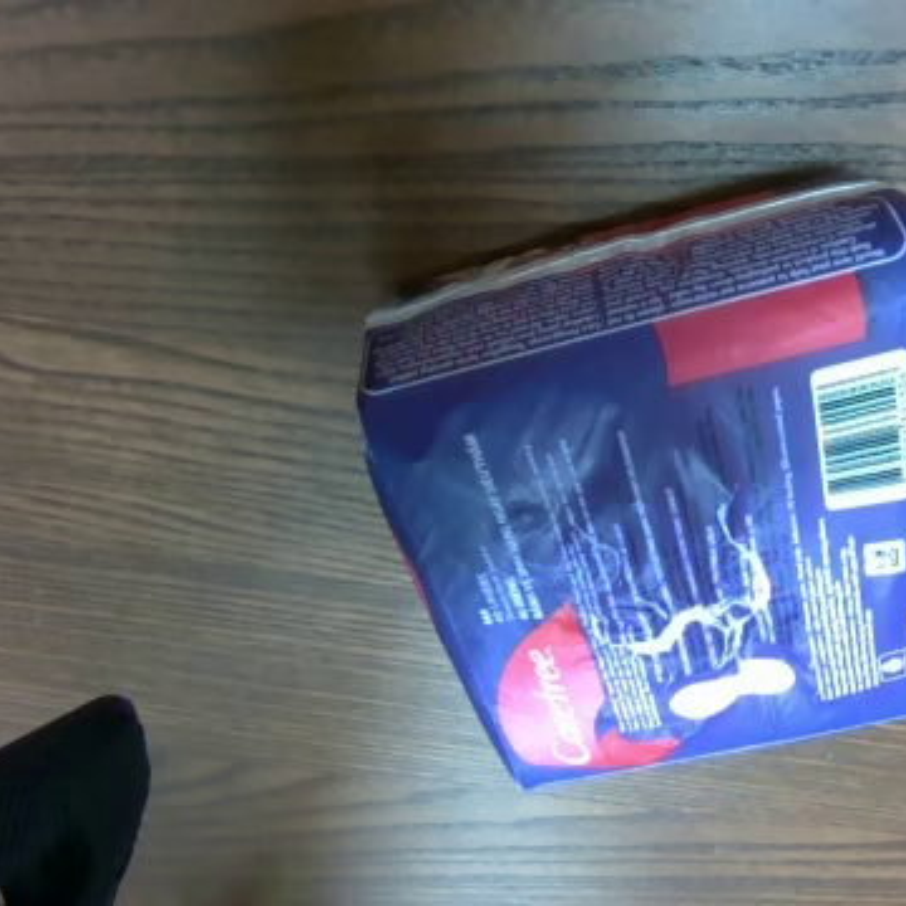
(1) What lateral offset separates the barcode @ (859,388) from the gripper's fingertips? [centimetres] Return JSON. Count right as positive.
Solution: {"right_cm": 5.8}
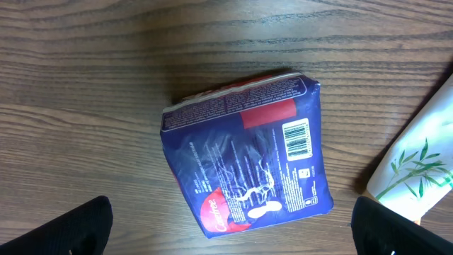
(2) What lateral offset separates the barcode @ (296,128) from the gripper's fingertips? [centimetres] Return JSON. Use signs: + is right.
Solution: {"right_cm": 4.9}
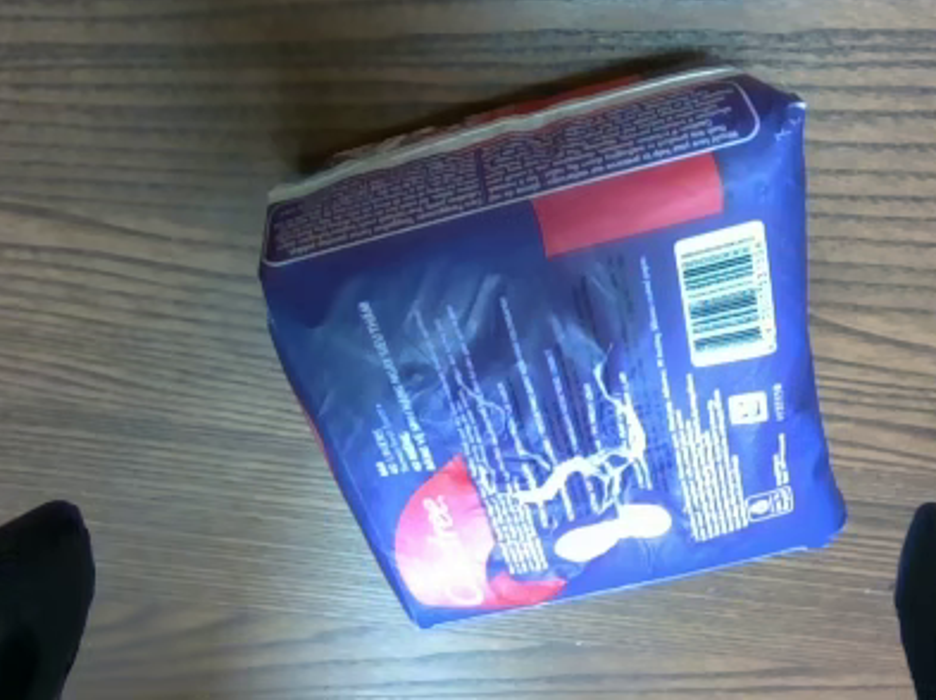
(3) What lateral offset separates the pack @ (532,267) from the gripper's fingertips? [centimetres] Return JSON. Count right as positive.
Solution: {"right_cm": 1.2}
